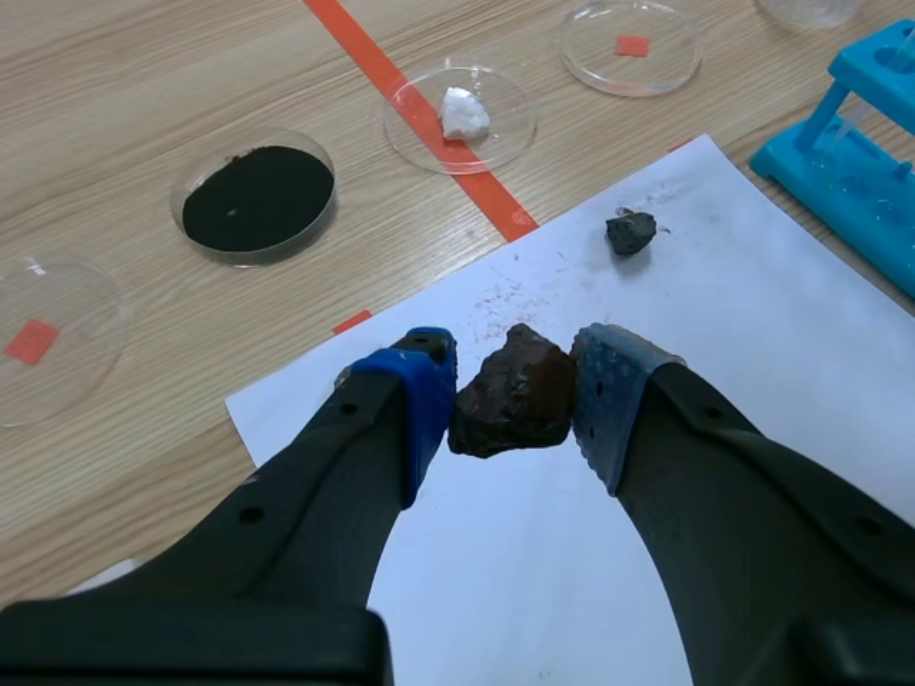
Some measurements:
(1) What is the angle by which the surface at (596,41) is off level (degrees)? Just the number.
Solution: 1
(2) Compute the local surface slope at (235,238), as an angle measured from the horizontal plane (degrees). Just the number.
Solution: 5
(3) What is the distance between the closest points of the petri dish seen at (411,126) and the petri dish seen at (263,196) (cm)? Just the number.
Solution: 3.6
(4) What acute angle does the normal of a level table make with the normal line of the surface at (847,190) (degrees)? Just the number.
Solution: 6
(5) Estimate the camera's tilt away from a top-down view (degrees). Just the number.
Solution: 28
